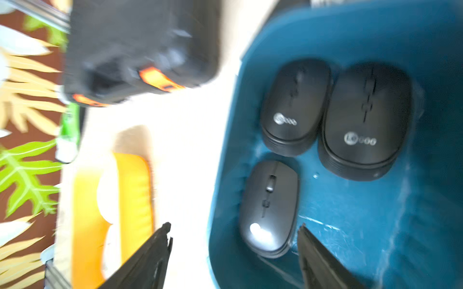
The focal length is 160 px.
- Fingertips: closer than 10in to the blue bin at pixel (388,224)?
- Yes.
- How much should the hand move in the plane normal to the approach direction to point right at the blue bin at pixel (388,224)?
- 5.4in right, 1.4in down.
